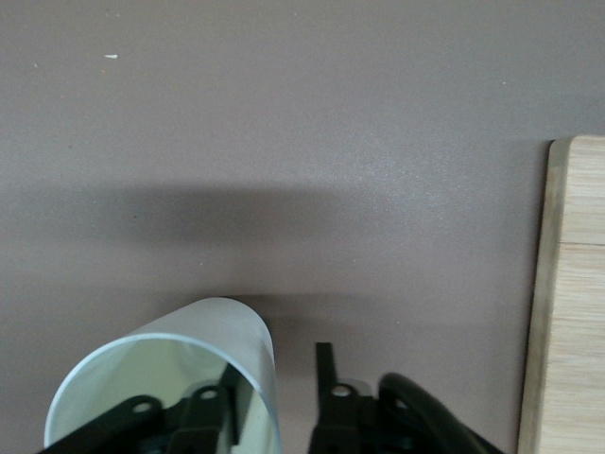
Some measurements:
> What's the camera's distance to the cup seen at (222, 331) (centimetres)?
I'd estimate 13.3 cm.
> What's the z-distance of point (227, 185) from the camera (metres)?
0.189 m, roughly.
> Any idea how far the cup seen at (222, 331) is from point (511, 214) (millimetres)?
It comes to 156 mm.
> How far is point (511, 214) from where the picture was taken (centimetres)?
19.0 cm.
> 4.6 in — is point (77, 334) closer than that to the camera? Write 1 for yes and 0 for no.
0
